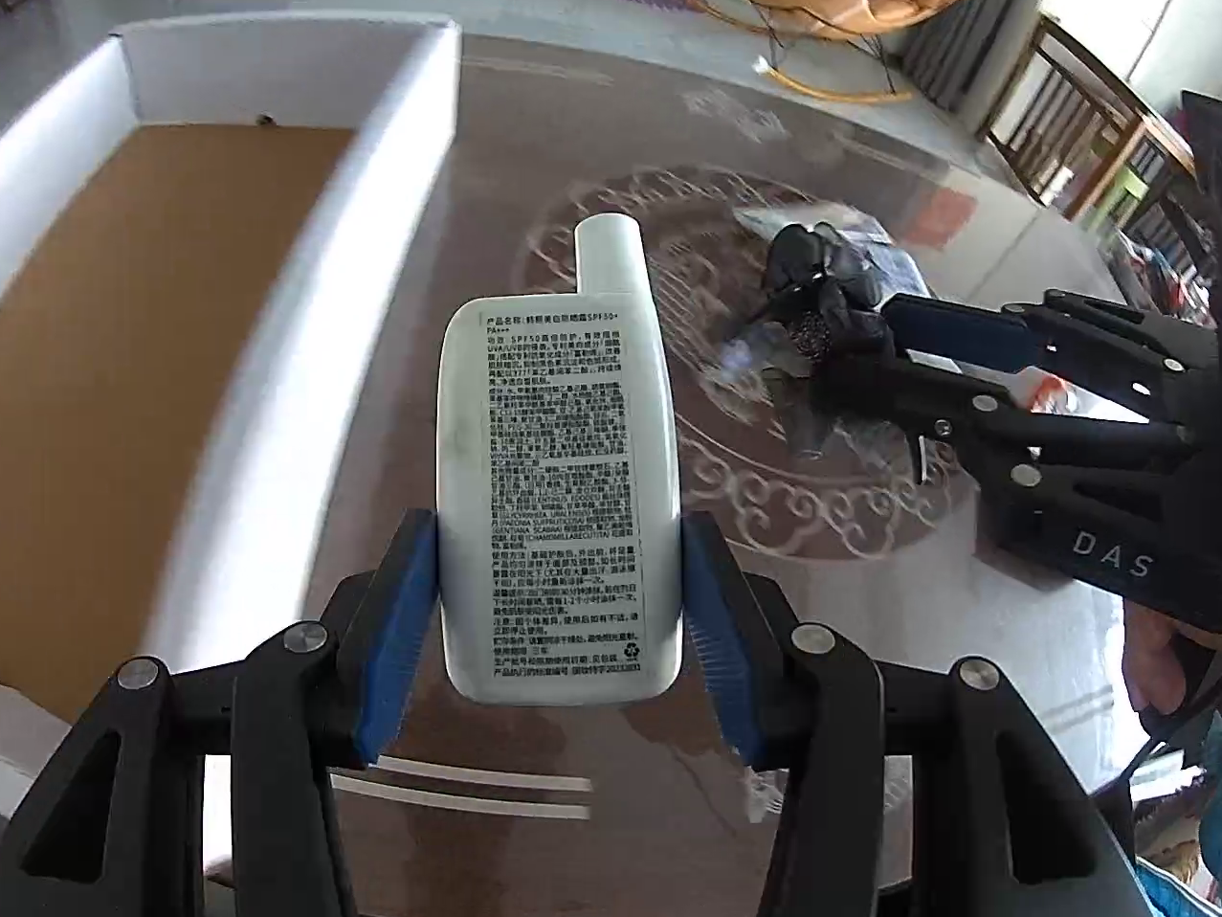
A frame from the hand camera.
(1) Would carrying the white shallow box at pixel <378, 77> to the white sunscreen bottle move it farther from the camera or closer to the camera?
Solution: Closer
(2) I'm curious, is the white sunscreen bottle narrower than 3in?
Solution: Yes
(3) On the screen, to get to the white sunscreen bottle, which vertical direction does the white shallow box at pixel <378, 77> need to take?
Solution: Down
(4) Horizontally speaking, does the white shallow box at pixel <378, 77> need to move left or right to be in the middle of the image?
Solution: Right
